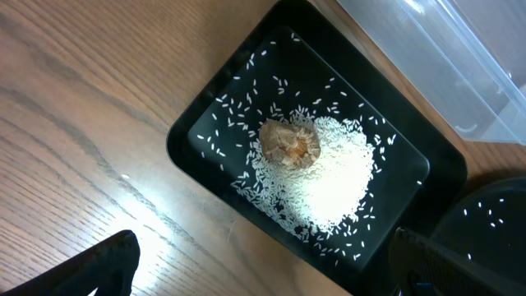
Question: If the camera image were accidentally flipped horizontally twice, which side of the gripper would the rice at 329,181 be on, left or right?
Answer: Right

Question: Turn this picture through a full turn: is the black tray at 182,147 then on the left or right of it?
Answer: Left

